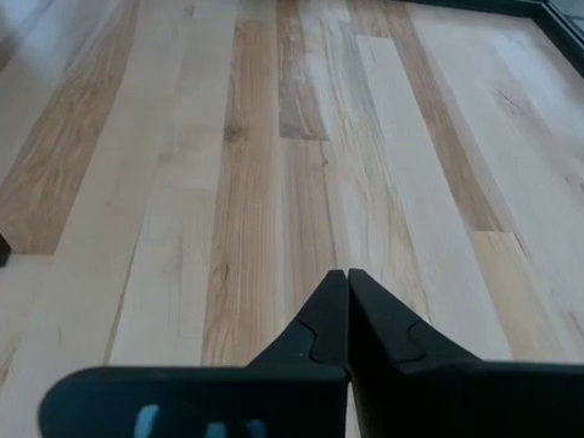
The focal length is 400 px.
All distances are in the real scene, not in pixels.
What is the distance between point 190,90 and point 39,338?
8.96 inches

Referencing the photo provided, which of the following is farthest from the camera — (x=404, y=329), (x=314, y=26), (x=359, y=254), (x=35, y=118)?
(x=314, y=26)

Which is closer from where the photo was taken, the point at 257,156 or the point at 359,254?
the point at 359,254

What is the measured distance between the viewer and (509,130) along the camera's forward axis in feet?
1.204

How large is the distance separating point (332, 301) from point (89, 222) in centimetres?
21.3

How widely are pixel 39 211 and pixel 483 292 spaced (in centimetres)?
28.6

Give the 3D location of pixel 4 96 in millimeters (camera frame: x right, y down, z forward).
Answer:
(-224, -95, 308)

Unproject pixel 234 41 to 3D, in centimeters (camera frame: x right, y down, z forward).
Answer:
(-5.9, -18.1, 40.3)

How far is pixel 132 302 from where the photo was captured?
0.711 ft

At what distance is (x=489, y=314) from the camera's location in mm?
240

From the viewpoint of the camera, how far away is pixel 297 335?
0.068 m

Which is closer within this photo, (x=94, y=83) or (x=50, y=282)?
(x=50, y=282)

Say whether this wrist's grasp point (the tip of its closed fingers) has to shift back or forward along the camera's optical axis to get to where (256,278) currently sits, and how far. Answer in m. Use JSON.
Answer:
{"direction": "forward", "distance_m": 0.128}

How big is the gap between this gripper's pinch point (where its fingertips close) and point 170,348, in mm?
131

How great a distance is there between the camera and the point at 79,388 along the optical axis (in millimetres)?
33

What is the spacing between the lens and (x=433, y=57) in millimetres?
438

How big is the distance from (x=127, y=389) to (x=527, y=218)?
1.079 ft

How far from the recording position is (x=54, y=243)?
23.3 centimetres

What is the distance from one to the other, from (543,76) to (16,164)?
0.524m

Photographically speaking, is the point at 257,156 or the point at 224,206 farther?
the point at 257,156

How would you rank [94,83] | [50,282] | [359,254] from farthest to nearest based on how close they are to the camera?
[94,83], [359,254], [50,282]

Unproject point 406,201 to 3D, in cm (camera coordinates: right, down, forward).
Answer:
(8.6, -1.3, 29.2)

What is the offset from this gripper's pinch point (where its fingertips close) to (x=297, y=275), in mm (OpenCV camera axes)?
(-9, 15, 132)

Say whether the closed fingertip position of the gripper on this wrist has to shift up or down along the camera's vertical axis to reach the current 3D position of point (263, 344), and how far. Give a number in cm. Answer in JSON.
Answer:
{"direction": "down", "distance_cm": 4.8}

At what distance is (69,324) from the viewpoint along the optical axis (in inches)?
8.08

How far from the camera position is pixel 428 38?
0.466 metres

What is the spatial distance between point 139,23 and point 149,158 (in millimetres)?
201
